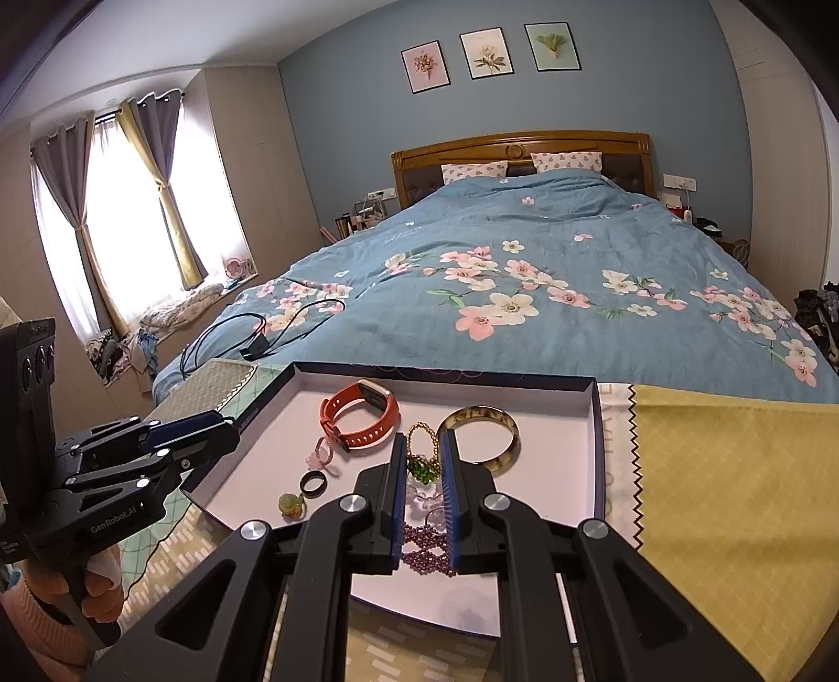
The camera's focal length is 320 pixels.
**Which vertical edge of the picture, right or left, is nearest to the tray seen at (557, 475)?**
Right

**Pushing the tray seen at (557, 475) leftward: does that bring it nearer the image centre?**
Yes

